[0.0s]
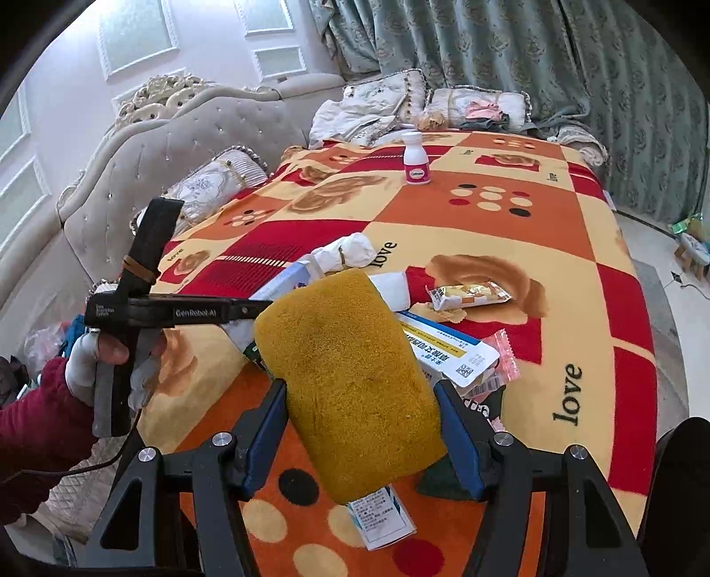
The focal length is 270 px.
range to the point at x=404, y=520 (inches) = 4.7
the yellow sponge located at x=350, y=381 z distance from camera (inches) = 4.3
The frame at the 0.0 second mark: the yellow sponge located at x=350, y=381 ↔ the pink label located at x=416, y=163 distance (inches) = 19.3
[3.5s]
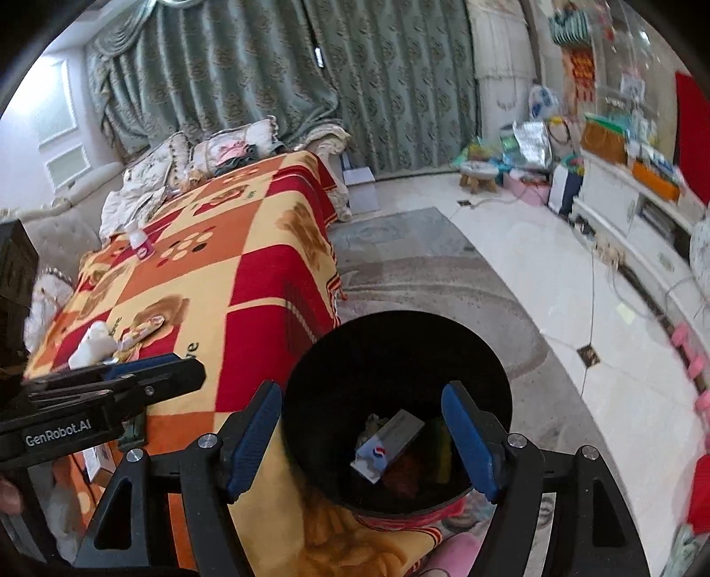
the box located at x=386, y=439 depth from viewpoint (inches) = 14.3
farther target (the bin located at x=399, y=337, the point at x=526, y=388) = point at x=526, y=388
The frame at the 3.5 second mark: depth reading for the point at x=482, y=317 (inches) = 33.7
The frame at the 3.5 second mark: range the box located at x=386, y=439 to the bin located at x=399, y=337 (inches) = 6.5
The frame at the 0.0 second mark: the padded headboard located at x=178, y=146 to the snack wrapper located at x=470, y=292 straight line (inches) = 52.7
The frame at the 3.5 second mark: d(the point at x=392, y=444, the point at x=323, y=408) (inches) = 5.3
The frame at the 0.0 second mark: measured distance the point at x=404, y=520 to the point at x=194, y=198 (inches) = 45.5
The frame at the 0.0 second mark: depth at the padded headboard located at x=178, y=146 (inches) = 34.1
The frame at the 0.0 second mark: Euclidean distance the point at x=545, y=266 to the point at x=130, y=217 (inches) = 53.7
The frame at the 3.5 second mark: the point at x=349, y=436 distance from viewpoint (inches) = 14.0
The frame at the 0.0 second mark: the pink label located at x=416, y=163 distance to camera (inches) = 18.2
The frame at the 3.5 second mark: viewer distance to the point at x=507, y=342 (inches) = 30.2
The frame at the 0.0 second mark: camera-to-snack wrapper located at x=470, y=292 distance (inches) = 9.6
